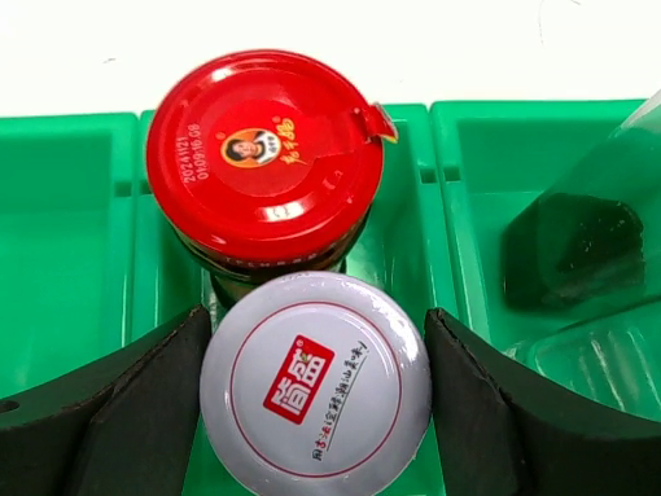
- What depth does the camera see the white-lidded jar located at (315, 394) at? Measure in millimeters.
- about 122 millimeters
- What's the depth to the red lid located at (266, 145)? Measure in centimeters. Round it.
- about 14 centimeters
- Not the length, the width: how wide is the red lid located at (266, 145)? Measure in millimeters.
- about 63 millimeters
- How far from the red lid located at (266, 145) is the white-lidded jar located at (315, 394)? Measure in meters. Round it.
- about 0.07 meters
